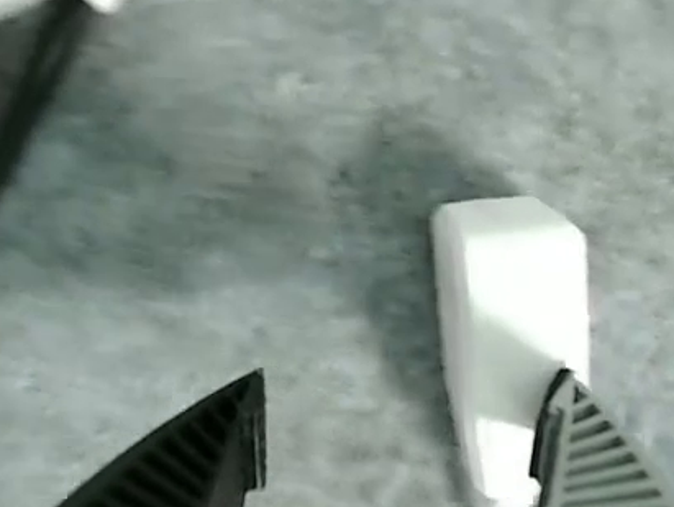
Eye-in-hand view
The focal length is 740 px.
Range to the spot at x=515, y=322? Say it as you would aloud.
One hundred forty-one millimetres.

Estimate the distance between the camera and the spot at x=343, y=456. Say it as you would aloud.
One hundred sixty-six millimetres.

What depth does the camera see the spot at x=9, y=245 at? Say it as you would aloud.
One hundred fifty-two millimetres.

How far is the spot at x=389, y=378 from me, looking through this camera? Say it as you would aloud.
One hundred sixty-three millimetres.

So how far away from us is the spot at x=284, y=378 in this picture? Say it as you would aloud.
One hundred sixty-one millimetres.

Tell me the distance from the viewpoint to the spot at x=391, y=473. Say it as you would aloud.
One hundred sixty-eight millimetres.

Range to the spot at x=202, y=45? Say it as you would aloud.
One hundred forty-seven millimetres.

